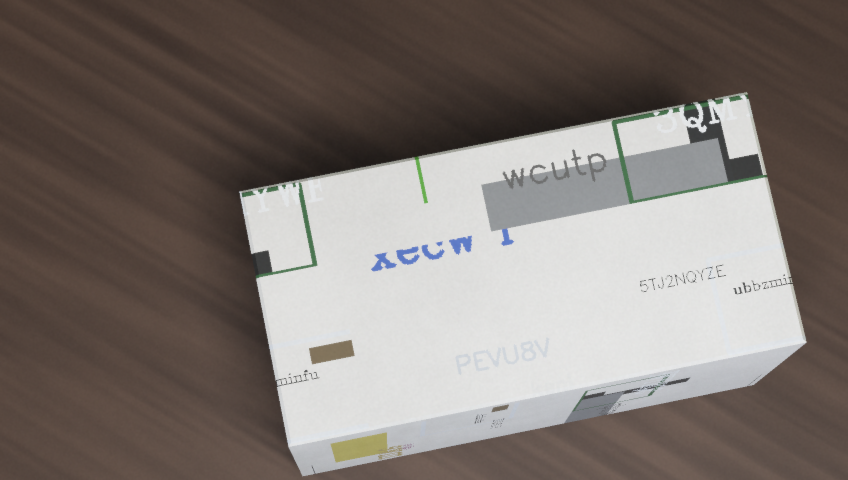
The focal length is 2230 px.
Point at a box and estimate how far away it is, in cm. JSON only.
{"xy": [521, 283], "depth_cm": 50.5}
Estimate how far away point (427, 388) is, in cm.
50.0
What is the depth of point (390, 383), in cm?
50.0
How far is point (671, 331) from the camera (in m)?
0.503
